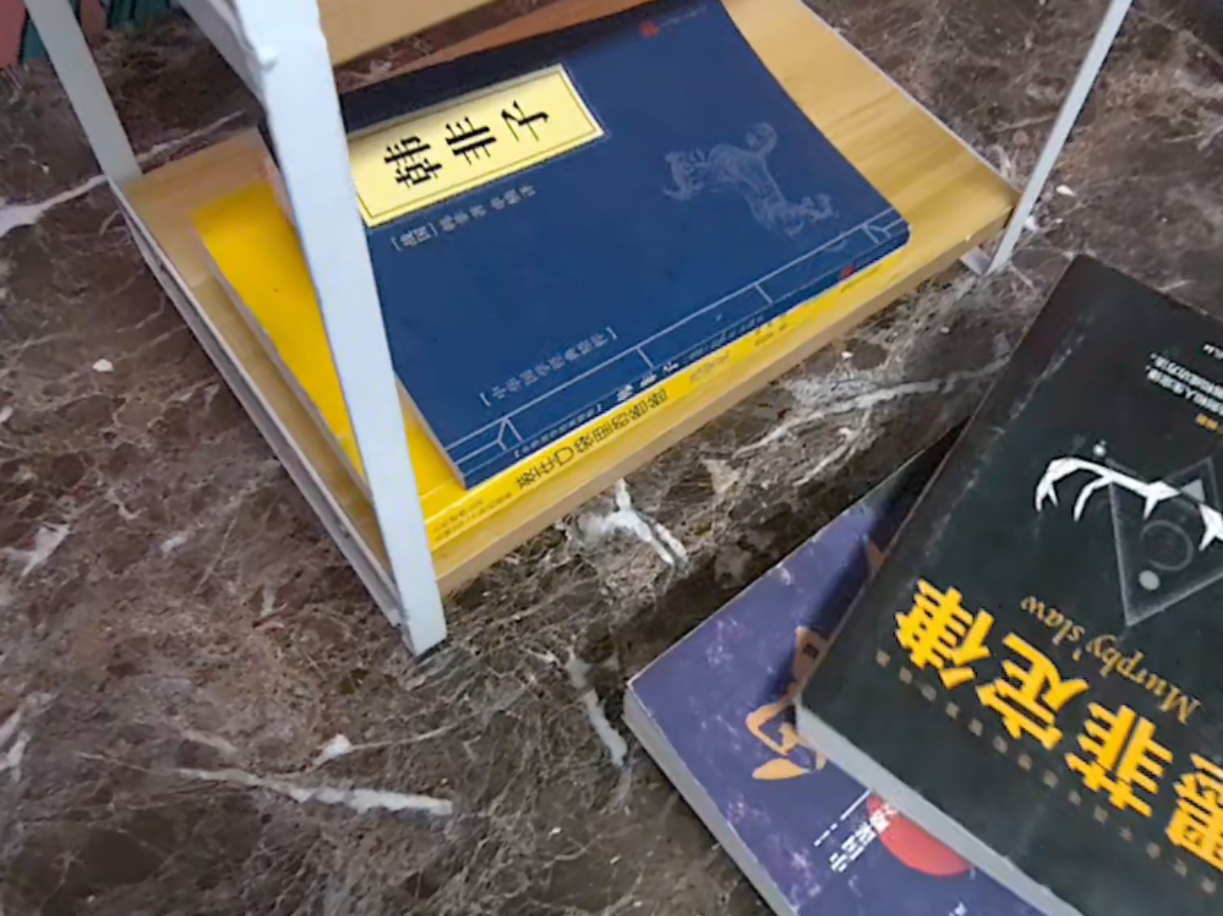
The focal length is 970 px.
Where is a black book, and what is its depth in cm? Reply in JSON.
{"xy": [1122, 640], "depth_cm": 29.3}
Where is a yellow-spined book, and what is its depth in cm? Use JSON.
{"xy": [245, 224], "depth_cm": 32.7}
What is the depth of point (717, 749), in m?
0.282
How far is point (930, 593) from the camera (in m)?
0.295
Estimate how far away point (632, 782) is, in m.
0.313
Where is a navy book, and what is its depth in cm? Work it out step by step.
Location: (610, 200)
Edges: (508, 45), (687, 365)
Apparent span = √((687 − 508)² + (365 − 45)²) = 367 px
Actual span ≈ 13.1 cm
Depth = focal length × actual span / apparent span = 970 × 13.1 / 367 = 34.6 cm
